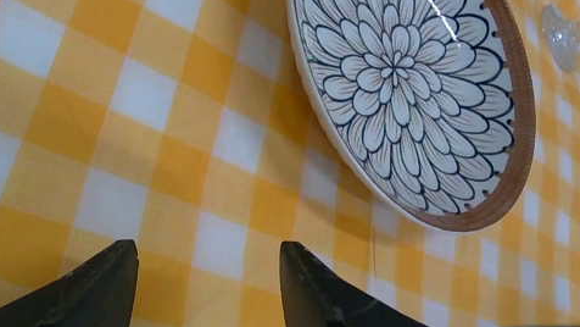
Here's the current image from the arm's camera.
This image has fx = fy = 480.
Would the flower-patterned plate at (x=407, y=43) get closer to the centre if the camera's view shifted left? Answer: No
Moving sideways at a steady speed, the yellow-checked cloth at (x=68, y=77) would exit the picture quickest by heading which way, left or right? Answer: Left
